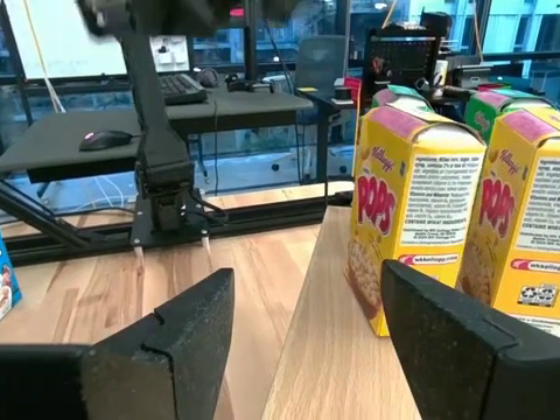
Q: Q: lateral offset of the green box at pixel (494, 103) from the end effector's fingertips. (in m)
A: About 0.147 m to the right.
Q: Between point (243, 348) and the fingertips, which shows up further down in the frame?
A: Point (243, 348) is further down in the frame.
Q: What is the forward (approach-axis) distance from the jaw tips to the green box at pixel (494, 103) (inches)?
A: 7.4 in.
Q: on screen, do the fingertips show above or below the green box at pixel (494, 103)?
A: In the picture, the fingertips are below the green box at pixel (494, 103).
